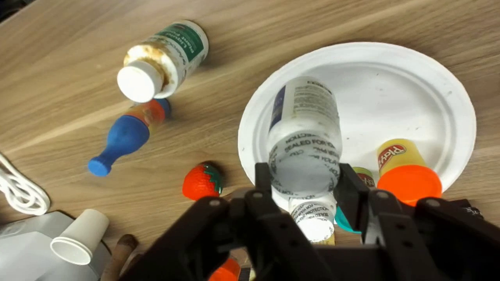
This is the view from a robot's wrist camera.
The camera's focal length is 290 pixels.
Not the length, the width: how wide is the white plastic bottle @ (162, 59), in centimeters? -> 4.0 cm
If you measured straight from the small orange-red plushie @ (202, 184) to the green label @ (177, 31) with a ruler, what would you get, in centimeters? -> 16.8 cm
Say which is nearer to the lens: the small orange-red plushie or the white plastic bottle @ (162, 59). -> The white plastic bottle
